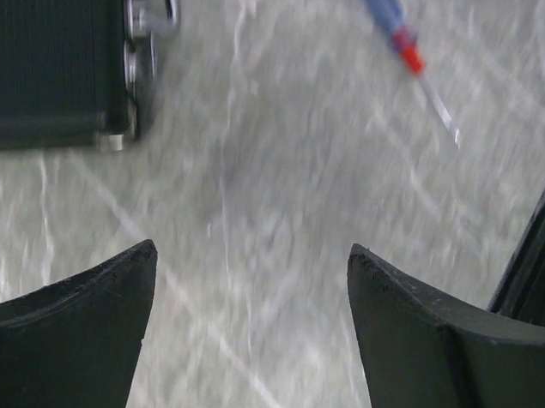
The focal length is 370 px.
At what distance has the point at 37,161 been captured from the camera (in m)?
0.299

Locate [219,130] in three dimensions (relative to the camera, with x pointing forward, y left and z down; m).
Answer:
(0.317, 0.046, -0.063)

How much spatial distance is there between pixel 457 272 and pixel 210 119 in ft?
0.842

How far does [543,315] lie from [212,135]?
0.331 meters

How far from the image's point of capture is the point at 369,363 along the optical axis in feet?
0.382

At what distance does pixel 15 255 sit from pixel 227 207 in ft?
0.574

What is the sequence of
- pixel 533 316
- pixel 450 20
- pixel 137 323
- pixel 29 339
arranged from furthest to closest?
pixel 450 20 → pixel 533 316 → pixel 137 323 → pixel 29 339

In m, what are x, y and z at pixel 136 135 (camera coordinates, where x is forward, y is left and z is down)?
(0.296, 0.110, -0.055)

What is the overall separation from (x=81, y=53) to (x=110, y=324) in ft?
0.705

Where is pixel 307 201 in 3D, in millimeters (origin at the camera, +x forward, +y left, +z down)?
(321, -30, -3)

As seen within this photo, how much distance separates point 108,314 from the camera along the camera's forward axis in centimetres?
10.1

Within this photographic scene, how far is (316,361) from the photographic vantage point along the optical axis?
0.313 metres

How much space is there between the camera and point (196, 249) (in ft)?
1.011

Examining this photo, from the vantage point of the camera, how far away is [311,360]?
1.025ft

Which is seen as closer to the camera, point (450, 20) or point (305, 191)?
point (305, 191)

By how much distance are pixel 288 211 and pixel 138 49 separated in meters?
0.183

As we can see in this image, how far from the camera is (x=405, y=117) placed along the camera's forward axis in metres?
0.337

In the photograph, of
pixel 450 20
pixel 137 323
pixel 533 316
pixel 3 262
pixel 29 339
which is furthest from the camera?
pixel 450 20

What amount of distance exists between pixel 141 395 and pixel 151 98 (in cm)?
24.6

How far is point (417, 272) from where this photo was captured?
1.076 feet

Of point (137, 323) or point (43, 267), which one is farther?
point (43, 267)

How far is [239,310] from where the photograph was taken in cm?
30.9

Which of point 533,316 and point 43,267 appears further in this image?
point 533,316
